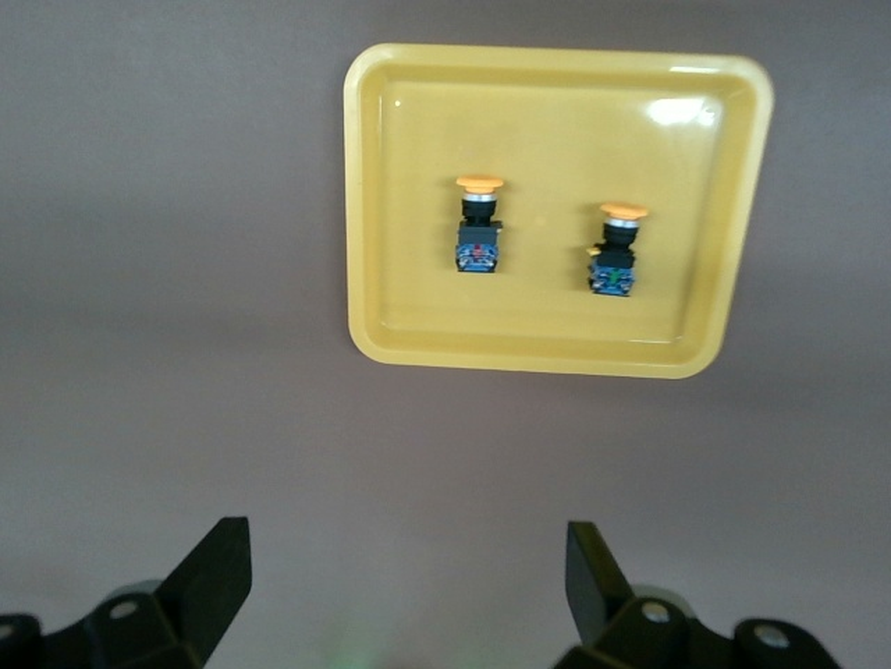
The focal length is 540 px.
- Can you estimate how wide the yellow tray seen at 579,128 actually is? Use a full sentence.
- The width of the yellow tray seen at 579,128 is 33.1 centimeters.
